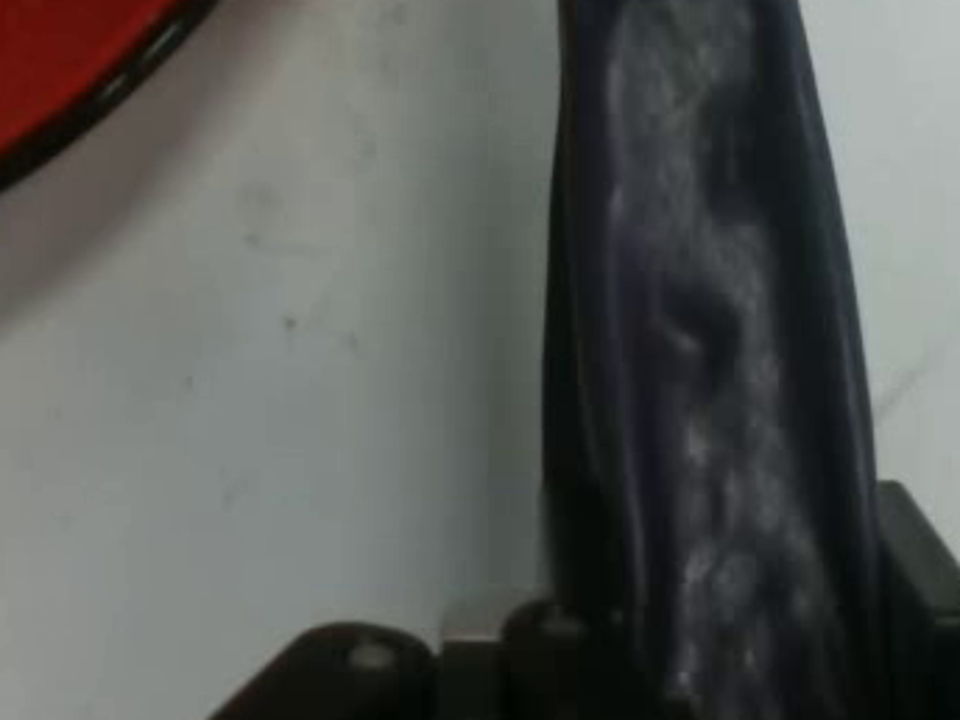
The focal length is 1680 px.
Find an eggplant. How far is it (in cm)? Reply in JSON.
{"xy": [707, 408], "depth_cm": 16.9}
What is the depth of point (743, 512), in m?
0.165
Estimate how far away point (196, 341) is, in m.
0.270
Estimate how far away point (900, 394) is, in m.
0.254
